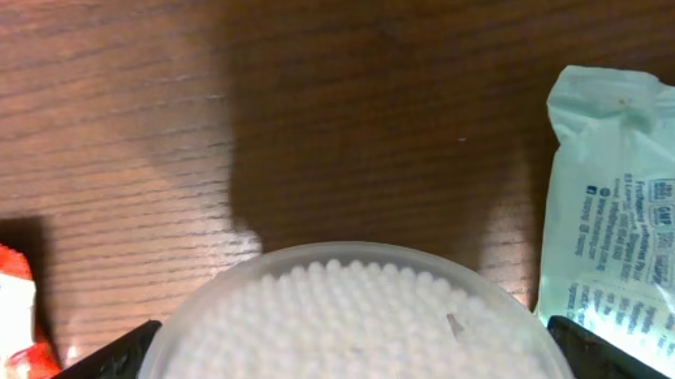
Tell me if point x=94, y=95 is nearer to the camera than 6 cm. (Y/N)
N
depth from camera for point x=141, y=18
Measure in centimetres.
around 10.5 cm
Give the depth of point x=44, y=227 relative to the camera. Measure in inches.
around 5.1 in
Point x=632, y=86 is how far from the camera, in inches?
around 3.1 in
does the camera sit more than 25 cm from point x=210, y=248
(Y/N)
N
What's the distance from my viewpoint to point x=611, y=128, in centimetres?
around 7.9 cm
